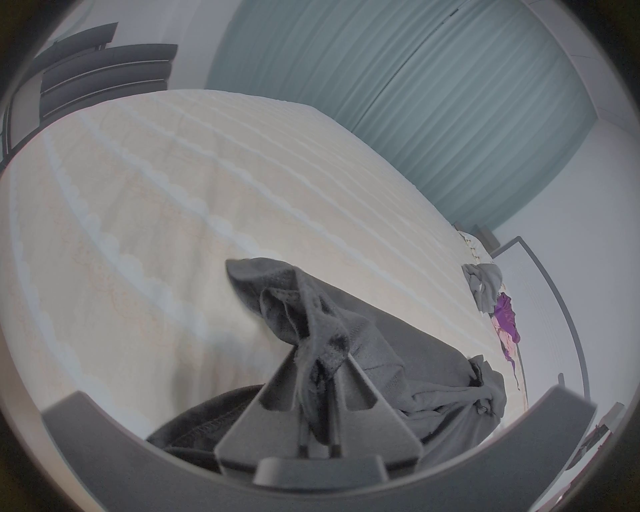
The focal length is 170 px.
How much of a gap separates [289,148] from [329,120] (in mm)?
822

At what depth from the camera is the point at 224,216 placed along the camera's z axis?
0.477 ft

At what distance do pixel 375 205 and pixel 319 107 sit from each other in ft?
4.454

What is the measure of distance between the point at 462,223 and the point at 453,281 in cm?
151.0

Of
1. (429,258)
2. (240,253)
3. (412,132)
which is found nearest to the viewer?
(240,253)

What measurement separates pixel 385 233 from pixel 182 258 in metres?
0.301

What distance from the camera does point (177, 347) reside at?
0.077 metres

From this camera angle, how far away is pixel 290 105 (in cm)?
63.4

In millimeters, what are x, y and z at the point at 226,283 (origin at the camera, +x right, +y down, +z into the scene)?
(-68, 20, 116)

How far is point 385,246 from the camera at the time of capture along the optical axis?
0.276m

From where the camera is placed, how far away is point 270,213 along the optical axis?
0.179 meters

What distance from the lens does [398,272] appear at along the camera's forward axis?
0.253 metres

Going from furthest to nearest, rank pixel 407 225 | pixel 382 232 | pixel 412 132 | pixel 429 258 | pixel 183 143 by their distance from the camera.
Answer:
1. pixel 412 132
2. pixel 407 225
3. pixel 429 258
4. pixel 382 232
5. pixel 183 143

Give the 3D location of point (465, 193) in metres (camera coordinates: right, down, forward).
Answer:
(1.317, -0.566, 1.217)

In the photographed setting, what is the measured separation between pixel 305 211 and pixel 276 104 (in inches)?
24.94

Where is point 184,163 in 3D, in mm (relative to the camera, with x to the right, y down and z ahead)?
(-151, -104, 149)

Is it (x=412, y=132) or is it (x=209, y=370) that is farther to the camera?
(x=412, y=132)

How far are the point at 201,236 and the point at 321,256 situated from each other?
0.380 feet

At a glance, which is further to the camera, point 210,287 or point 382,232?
point 382,232

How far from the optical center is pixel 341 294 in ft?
0.511

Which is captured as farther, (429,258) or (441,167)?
(441,167)

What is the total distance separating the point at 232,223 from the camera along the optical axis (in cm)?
14.7

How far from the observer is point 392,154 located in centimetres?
123.4
